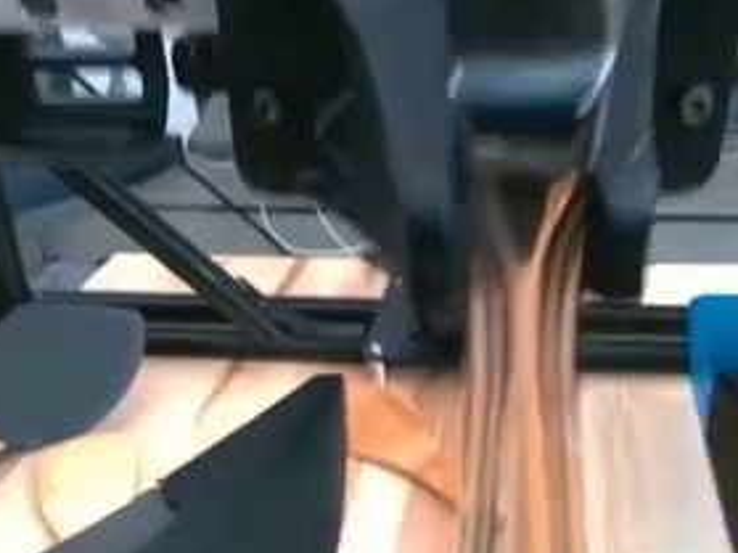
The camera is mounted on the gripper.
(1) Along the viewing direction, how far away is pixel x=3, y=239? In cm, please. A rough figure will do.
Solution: Pixel x=3, y=239 sits about 69 cm away.
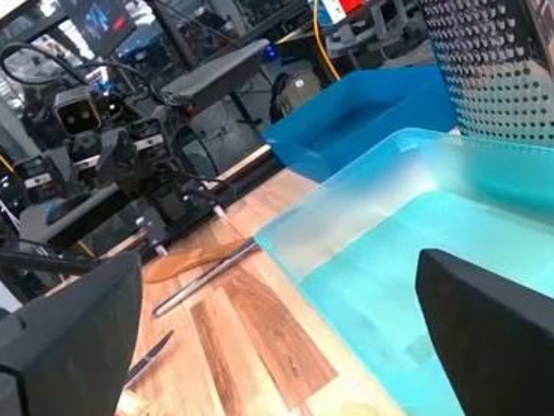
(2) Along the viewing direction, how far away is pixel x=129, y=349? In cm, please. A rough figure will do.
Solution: Pixel x=129, y=349 sits about 10 cm away.
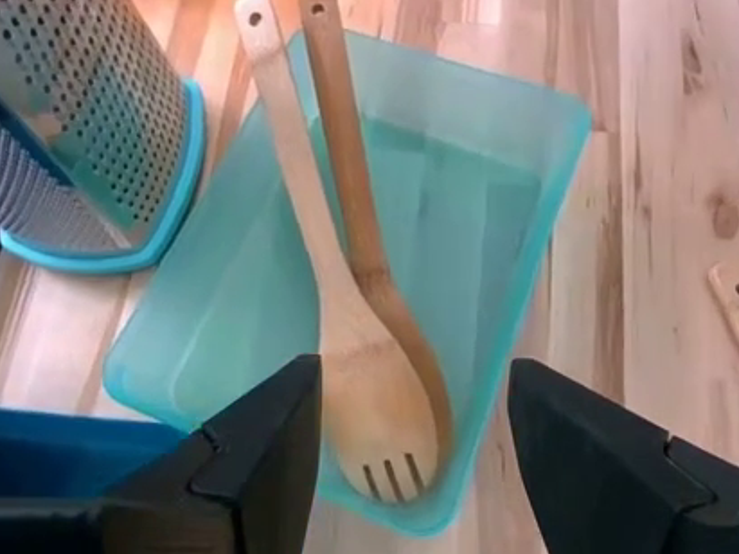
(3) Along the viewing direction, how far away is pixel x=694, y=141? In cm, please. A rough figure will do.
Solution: Pixel x=694, y=141 sits about 40 cm away.
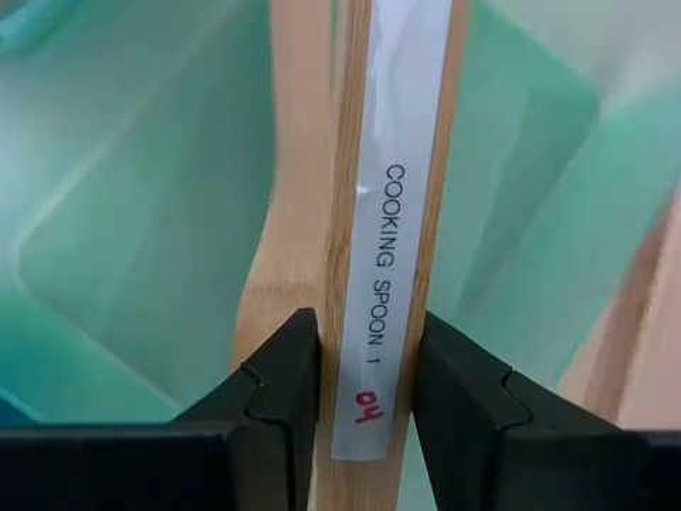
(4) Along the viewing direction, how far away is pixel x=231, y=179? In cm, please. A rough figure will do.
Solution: Pixel x=231, y=179 sits about 20 cm away.
